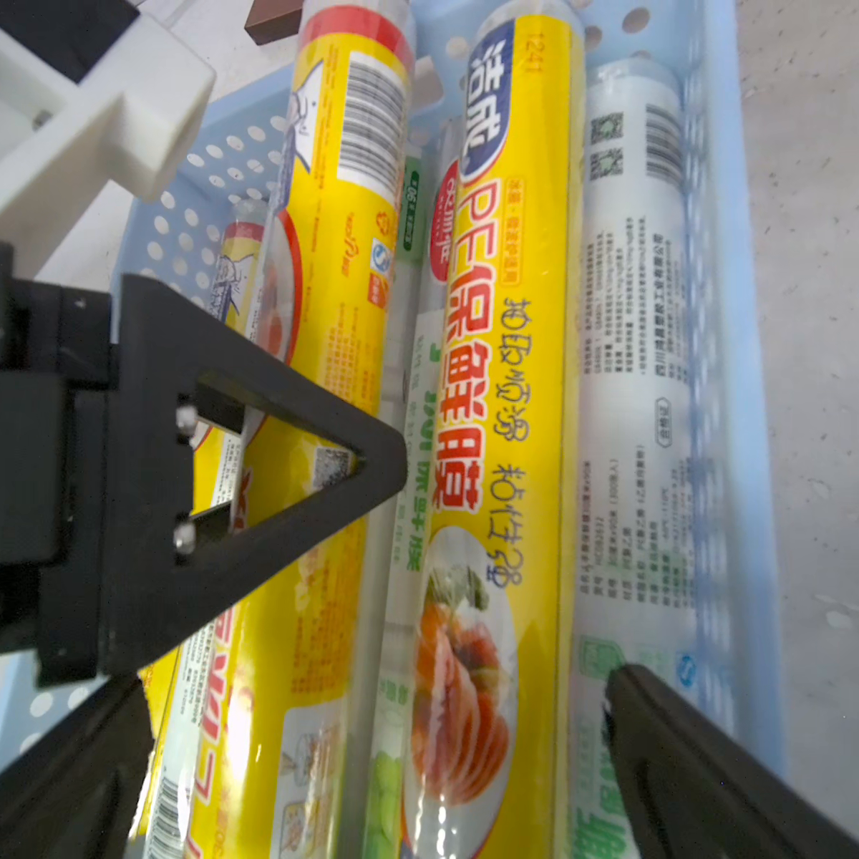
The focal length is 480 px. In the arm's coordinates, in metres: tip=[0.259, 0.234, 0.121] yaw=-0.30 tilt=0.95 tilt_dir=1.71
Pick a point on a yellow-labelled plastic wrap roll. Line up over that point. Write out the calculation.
Yellow-labelled plastic wrap roll: at (484, 789)
Going straight down, the gripper lands at: (430, 681)
Gap right in the picture: about 0.011 m
Gap up in the picture: about -0.020 m
Picture right, in the arm's axes = (cos(yaw), sin(yaw)) = (cos(-0.30), sin(-0.30)) = (0.955, -0.296)
Picture up, in the arm's axes = (-sin(yaw), cos(yaw)) = (0.296, 0.955)
Move = gap right * picture right + gap up * picture up = 0.011 * (0.955, -0.296) + (-0.020) * (0.296, 0.955) = (0.005, -0.022) m
Target = tip + move = (0.259, 0.234) + (0.005, -0.022) = (0.264, 0.212) m
Distance to move = sqrt(0.005^2 + (-0.022)^2) = 0.023 m
Lined up before moving (within 0.02 m)? 0.023 >= 0.02, so no
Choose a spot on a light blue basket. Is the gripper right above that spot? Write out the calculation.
Light blue basket: at (169, 248)
Going straight down, the gripper lands at: (430, 681)
Gap right in the picture: about -0.155 m
Gap up in the picture: about 0.189 m
Picture right, in the arm's axes = (cos(yaw), sin(yaw)) = (cos(-0.30), sin(-0.30)) = (0.955, -0.296)
Picture up, in the arm's axes = (-sin(yaw), cos(yaw)) = (0.296, 0.955)
Move = gap right * picture right + gap up * picture up = -0.155 * (0.955, -0.296) + 0.189 * (0.296, 0.955) = (-0.092, 0.226) m
Target = tip + move = (0.259, 0.234) + (-0.092, 0.226) = (0.167, 0.460) m
Distance to move = sqrt((-0.092)^2 + 0.226^2) = 0.244 m
Lined up (within 0.02 m)? 0.244 >= 0.02, so no
